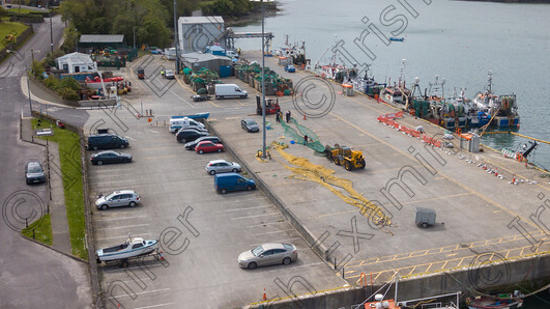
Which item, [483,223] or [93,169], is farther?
[93,169]

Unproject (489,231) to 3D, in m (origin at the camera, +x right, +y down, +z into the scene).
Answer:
(11.33, 4.09, 30.23)

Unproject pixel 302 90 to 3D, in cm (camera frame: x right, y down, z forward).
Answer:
(325, -732, 6739)

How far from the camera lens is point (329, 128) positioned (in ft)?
168

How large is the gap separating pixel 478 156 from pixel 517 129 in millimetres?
21449

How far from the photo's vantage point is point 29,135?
4697 cm

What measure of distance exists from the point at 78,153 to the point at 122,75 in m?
32.9

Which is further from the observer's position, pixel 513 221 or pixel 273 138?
pixel 273 138

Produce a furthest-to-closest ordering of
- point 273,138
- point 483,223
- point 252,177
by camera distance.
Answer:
1. point 273,138
2. point 252,177
3. point 483,223

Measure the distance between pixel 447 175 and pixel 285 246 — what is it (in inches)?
635

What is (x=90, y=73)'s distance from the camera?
227ft

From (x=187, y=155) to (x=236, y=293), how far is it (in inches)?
809

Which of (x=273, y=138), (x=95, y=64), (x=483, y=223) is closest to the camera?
(x=483, y=223)

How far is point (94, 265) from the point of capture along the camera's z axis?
2647 cm

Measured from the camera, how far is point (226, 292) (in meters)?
25.2

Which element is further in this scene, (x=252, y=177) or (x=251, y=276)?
(x=252, y=177)

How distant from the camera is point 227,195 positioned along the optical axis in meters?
36.1

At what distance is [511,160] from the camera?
41.9 meters

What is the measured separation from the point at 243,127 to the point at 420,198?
19.5m

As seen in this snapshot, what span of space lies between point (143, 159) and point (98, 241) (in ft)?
44.6

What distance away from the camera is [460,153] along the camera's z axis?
43.2 metres

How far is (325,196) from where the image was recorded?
116 feet

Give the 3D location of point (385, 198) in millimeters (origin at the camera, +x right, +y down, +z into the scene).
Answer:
(6714, 2668, 35157)
